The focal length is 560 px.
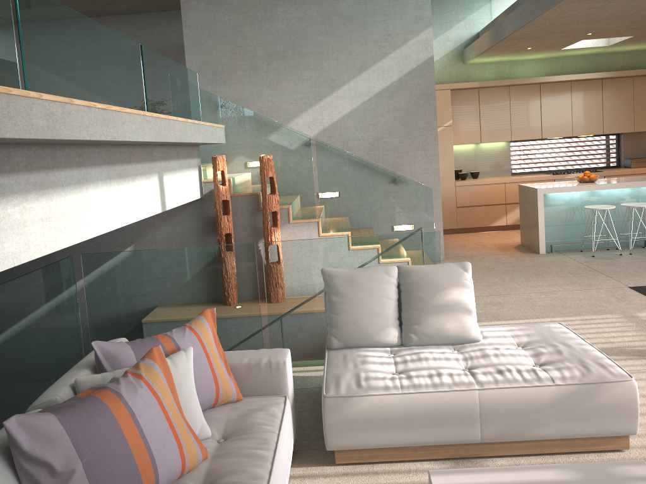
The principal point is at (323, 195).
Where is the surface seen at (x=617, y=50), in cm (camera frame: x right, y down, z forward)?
(504, -249, 954)

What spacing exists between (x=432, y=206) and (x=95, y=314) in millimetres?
3640

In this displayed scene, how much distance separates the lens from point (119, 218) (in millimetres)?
3850

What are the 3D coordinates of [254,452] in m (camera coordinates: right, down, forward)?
(-0.28, 1.07, 2.31)

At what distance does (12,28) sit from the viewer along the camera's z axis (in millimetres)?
2568

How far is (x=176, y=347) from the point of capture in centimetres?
265

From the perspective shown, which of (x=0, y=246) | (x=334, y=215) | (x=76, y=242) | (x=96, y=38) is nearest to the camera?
(x=0, y=246)

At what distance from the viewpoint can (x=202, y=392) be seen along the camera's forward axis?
2.66 metres

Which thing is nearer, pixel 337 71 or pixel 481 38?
pixel 337 71

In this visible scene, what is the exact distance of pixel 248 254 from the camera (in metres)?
4.18

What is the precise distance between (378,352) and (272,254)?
1.17 metres

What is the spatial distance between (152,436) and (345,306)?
1616 millimetres

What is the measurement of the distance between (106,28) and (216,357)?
2.26 meters

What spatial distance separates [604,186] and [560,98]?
8.69 ft

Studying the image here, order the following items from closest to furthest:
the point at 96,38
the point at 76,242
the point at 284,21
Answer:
the point at 76,242, the point at 96,38, the point at 284,21

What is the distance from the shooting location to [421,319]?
11.2ft

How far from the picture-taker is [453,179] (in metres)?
9.55

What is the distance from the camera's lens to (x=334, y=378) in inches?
119

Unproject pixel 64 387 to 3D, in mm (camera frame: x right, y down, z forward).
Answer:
(-1039, 773, 2243)

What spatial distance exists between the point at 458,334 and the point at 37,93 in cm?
262

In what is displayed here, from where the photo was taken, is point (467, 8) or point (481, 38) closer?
point (481, 38)

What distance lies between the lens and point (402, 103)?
745 cm

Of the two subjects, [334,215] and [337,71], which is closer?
[334,215]
